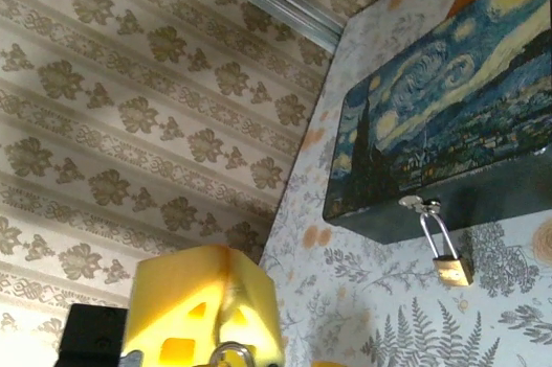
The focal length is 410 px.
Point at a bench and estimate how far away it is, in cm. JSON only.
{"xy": [550, 321], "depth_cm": 29.3}
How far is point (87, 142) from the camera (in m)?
0.713
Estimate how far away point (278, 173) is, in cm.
85.4
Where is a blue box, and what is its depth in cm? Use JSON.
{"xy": [456, 101], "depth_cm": 33.0}
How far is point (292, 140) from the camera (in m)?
0.861
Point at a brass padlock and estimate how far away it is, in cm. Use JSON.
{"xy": [448, 268], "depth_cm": 36.1}
